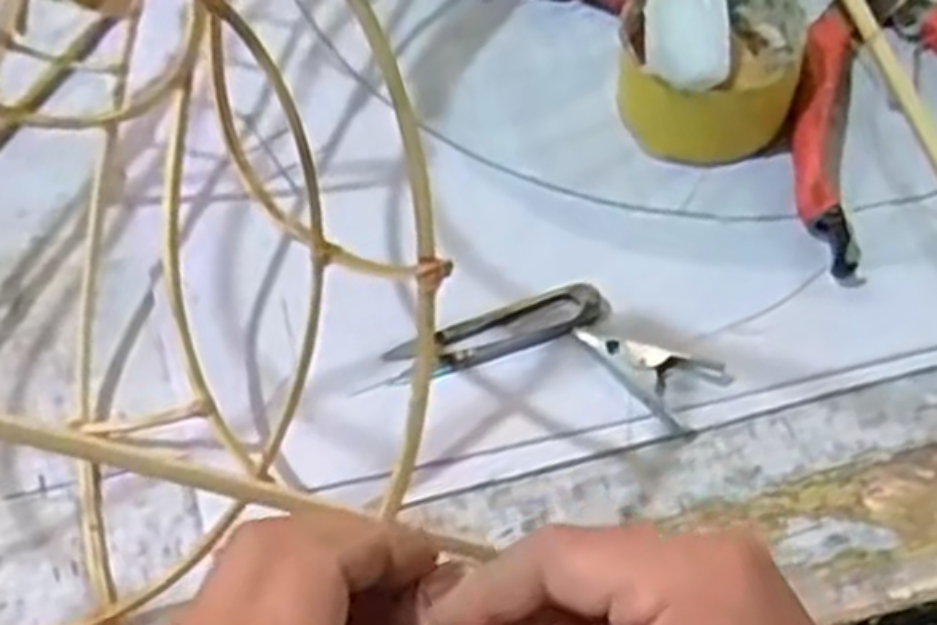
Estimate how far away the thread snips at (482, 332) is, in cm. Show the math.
Edge pixels: (356, 391), (607, 302)
Physical size ≈ 11.1 cm
Apparent size = √((607 - 356)² + (391 - 302)²) = 266 px
Focal length ≈ 1210 px
Distance = focal length · physical size / apparent size = 1210 · 11.1 / 266 = 50.5 cm
